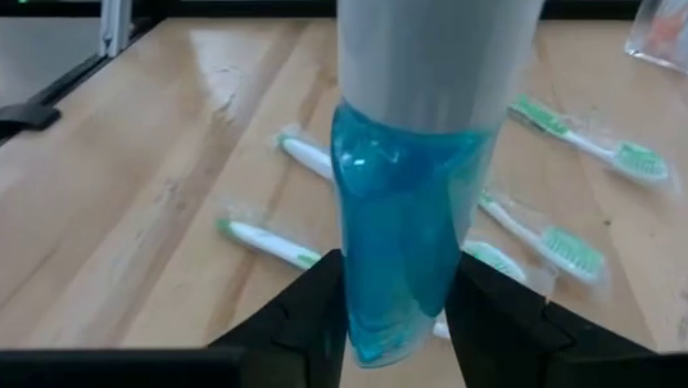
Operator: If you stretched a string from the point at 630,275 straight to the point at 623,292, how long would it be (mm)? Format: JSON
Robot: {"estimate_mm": 12}
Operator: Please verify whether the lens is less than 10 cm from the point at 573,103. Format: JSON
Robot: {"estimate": false}
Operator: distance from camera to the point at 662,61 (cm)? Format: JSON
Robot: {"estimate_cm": 34.1}
